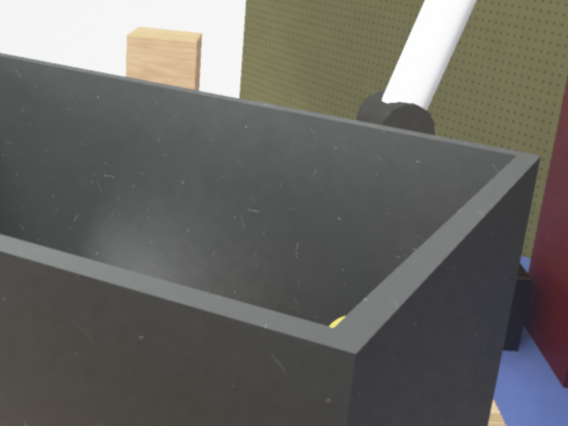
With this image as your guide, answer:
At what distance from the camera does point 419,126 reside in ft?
2.974

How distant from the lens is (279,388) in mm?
215

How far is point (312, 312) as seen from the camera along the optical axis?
0.498m

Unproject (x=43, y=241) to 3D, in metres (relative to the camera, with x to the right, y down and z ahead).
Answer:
(-0.160, 0.020, 0.577)

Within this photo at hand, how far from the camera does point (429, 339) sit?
0.277 metres

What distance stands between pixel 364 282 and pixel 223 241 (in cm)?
9.2

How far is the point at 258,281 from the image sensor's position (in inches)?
20.06

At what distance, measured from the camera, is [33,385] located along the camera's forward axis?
9.97 inches

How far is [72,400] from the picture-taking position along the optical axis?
24.8 centimetres

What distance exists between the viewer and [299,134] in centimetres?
47.4

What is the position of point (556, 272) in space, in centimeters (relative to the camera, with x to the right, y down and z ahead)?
(90.4, 19.8, 276.9)

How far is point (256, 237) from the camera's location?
1.649 feet

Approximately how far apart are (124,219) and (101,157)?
0.041 metres

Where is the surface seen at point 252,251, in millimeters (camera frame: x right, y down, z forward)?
(-19, 23, 506)
